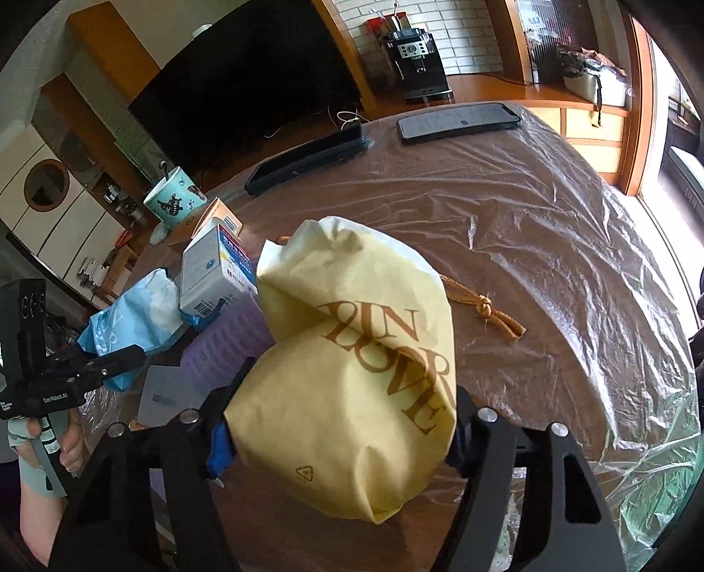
At what distance from the camera does the spot at (516, 273) appear? (in m) Roughly is fine. Answer in JSON.
Answer:
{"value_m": 0.13}
Would you say the spot at (447, 411) or the spot at (444, 84) is farther from the camera? Answer in JSON.
Answer:
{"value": "spot at (444, 84)"}
Which one is more distant from the lens: the spot at (466, 420) or the spot at (394, 136)? Answer in JSON.
Answer:
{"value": "spot at (394, 136)"}
For this image, determine the depth of the spot at (313, 82). (in m) Roughly is fine. Answer in JSON.
Answer:
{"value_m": 0.99}
In this picture, how far from the camera is the spot at (166, 295)? (in m) Roughly is fine. Answer in JSON.
Answer:
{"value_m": 0.19}
Between the spot at (394, 136) and the spot at (516, 273), what's the distance? (in m) Roughly is fine. Answer in JSON.
Answer:
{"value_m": 0.22}
